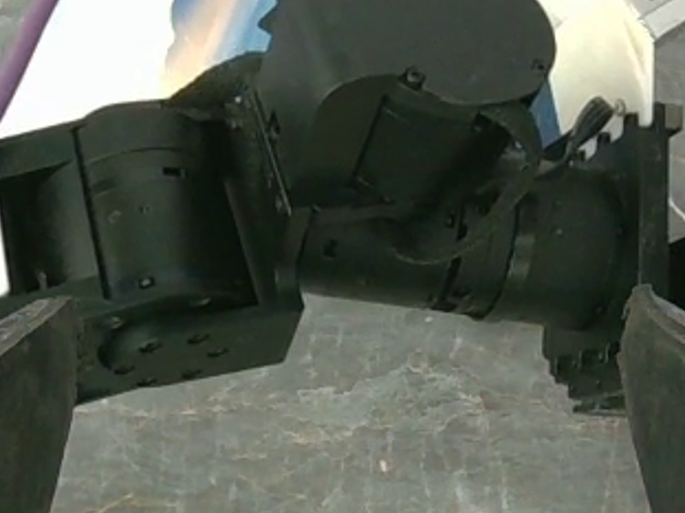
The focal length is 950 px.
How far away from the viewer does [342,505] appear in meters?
0.466

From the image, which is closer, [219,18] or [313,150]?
[313,150]

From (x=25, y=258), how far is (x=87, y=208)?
2.5 cm

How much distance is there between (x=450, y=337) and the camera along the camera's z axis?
0.474 m

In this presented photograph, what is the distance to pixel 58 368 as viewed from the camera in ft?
0.458

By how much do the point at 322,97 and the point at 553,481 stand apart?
26.8cm

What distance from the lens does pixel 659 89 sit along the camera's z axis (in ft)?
1.560

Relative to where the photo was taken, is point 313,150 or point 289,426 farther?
point 289,426

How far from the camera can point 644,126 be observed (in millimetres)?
306

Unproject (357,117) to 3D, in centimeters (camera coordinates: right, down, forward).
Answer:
(0.4, -3.4, 23.3)

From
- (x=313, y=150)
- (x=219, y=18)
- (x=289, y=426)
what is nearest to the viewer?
(x=313, y=150)

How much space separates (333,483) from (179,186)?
10.06 inches

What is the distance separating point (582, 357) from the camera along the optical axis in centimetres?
32.9

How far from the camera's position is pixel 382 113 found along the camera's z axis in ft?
0.768

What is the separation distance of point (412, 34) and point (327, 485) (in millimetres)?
292

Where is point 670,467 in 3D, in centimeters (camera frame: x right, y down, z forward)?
(4.3, 2.8, 12.6)

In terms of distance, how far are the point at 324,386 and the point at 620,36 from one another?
242mm

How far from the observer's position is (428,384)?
47.0 centimetres

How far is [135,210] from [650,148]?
0.534 ft

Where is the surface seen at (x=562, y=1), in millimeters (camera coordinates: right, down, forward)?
(82, -95, 347)

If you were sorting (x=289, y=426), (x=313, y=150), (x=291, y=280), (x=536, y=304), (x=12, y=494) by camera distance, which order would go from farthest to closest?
1. (x=289, y=426)
2. (x=536, y=304)
3. (x=291, y=280)
4. (x=313, y=150)
5. (x=12, y=494)

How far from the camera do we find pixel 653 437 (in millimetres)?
132
